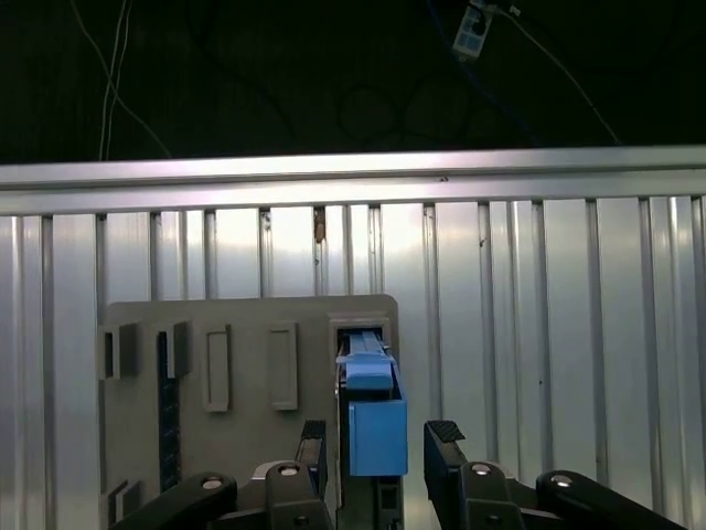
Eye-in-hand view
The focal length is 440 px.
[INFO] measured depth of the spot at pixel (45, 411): 31.3 centimeters
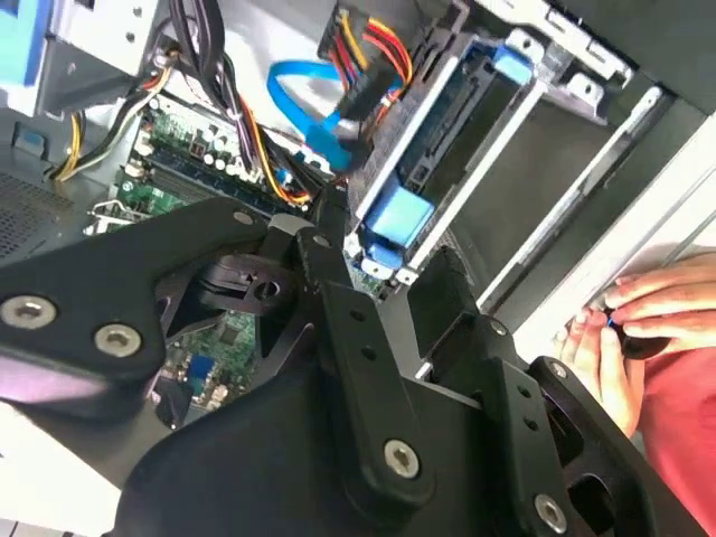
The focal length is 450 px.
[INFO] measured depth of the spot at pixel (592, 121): 23.6 centimeters
